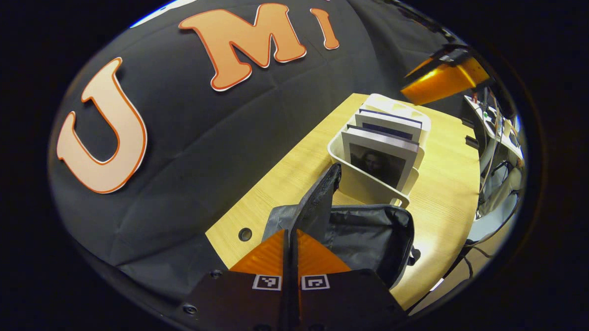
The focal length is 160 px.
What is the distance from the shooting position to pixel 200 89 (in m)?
0.28

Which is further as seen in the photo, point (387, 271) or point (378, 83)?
point (378, 83)

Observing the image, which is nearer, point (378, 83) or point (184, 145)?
point (184, 145)

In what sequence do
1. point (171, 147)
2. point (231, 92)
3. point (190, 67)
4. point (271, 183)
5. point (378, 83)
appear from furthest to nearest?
point (378, 83)
point (271, 183)
point (231, 92)
point (171, 147)
point (190, 67)

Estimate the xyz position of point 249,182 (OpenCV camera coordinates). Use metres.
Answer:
(-0.173, 0.074, 0.583)

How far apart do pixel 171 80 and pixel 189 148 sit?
0.674ft

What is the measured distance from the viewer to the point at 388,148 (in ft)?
0.89

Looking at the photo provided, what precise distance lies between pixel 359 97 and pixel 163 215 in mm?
1155

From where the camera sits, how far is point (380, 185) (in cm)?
31.7

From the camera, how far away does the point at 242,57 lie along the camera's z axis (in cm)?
30.9

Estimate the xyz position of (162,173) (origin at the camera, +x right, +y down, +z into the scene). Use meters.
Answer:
(-0.335, 0.020, 0.300)

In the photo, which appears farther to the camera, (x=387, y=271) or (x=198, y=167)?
(x=198, y=167)

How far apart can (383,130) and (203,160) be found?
477mm

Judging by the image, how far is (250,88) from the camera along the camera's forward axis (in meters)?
0.39

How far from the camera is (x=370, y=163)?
1.129ft

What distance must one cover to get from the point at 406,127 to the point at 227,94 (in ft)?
1.43

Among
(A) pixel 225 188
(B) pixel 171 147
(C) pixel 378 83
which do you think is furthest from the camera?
(C) pixel 378 83

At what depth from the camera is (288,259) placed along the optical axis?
87 millimetres

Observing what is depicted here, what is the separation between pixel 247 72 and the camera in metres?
0.35

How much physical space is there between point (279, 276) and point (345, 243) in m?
0.36

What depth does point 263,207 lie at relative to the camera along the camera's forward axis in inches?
21.29

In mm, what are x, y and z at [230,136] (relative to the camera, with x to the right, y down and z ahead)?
(-182, -96, 423)

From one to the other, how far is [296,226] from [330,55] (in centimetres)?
79.3
